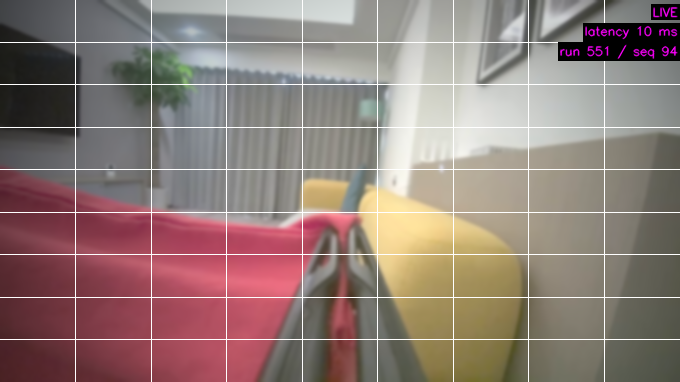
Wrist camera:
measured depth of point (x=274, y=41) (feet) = 11.5
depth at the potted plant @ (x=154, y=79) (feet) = 9.5
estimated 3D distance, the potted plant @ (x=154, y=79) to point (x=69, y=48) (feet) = 2.6
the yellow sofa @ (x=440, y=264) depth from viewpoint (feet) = 1.9
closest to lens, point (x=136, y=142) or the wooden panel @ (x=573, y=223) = wooden panel @ (x=573, y=223)
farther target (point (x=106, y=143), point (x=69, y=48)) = point (x=106, y=143)
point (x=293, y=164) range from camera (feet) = 12.8
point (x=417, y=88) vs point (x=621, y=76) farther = point (x=417, y=88)
